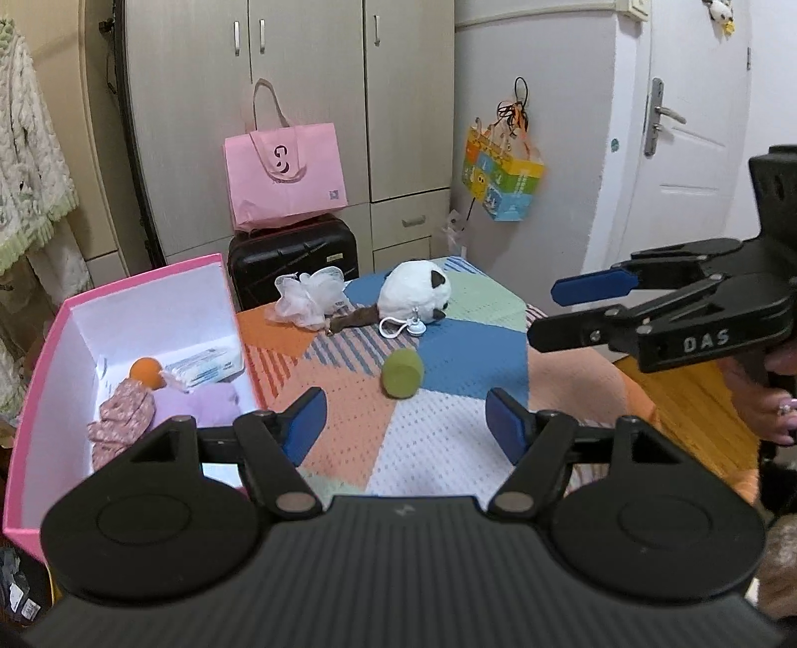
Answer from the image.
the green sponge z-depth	339 millimetres
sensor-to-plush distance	406 millimetres
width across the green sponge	40 millimetres
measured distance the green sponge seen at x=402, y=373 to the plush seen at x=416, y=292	103 millimetres
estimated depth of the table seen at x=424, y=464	290 millimetres
